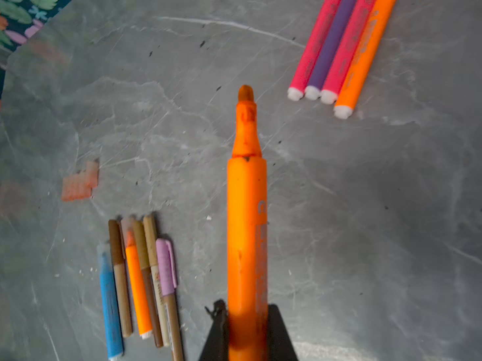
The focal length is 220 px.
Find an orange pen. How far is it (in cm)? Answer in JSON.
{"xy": [245, 165], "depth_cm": 7.3}
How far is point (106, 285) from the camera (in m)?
0.282
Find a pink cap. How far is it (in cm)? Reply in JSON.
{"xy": [164, 245], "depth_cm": 25.2}
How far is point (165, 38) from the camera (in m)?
0.318
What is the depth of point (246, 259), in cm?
7.1
